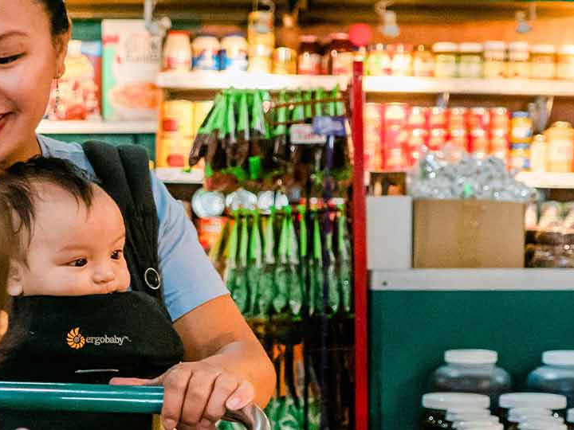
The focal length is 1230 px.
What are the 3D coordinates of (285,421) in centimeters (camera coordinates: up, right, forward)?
(-53, -1, 317)

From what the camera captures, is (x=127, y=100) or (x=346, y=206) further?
(x=127, y=100)

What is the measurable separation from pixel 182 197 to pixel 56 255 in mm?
3406

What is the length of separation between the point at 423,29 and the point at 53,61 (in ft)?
12.6

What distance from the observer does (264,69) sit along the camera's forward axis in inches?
181

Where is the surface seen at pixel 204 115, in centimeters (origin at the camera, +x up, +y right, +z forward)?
(38, -31, 465)

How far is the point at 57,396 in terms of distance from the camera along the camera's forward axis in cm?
121

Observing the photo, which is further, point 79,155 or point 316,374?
point 316,374

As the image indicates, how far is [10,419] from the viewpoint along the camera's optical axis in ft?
4.47

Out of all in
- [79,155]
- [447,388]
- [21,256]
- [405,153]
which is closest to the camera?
[21,256]

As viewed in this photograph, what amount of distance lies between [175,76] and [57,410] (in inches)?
133

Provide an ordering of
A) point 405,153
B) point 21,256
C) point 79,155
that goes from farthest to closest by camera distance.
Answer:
point 405,153 > point 79,155 > point 21,256

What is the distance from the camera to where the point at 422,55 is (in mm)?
4853

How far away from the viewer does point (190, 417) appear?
49.3 inches

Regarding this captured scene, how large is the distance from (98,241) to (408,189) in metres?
1.77

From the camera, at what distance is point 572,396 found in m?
2.98

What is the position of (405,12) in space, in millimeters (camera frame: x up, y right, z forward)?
(841, 488, 5136)

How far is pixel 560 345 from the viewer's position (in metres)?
3.10

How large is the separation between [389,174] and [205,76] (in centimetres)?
143

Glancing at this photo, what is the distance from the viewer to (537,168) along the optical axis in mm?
4950

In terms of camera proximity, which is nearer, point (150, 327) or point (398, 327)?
point (150, 327)

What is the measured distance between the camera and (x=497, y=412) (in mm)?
2927

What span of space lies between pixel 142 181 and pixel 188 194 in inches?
127
